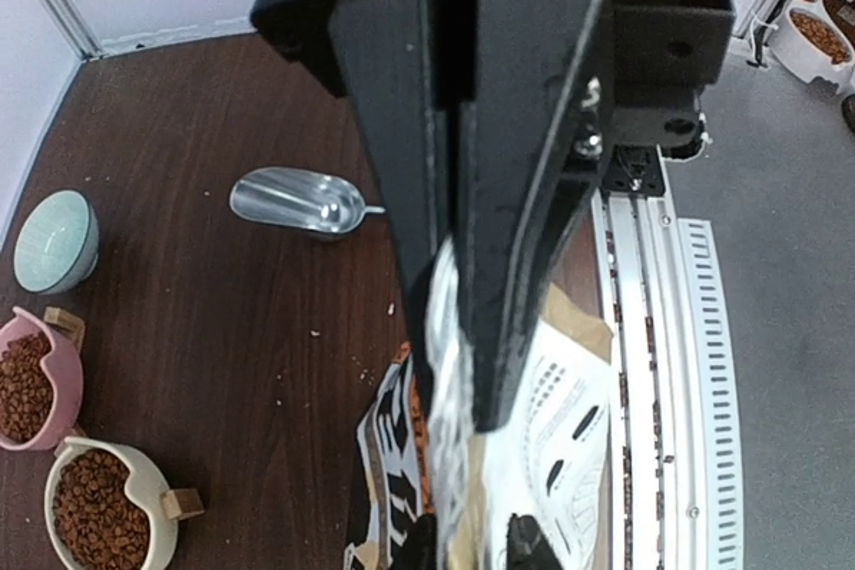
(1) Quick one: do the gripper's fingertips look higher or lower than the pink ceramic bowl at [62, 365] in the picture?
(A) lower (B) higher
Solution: (A) lower
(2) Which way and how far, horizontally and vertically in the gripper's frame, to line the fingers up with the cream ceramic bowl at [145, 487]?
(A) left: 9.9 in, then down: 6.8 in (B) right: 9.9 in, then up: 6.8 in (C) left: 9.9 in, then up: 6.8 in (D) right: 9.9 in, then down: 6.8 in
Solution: (A) left: 9.9 in, then down: 6.8 in
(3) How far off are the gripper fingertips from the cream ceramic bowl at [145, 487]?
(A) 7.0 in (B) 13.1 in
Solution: (B) 13.1 in
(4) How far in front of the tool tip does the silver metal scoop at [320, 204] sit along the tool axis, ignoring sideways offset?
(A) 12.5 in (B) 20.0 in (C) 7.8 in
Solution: (A) 12.5 in
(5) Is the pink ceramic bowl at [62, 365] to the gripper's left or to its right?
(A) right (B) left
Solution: (B) left
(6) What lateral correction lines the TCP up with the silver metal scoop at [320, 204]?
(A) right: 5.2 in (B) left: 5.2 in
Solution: (B) left: 5.2 in
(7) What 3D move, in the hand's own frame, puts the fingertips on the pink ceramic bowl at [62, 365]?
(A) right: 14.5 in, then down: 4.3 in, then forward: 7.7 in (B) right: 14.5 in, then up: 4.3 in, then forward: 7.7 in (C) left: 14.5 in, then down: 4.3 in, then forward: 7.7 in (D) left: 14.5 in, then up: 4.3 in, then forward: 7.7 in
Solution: (C) left: 14.5 in, then down: 4.3 in, then forward: 7.7 in
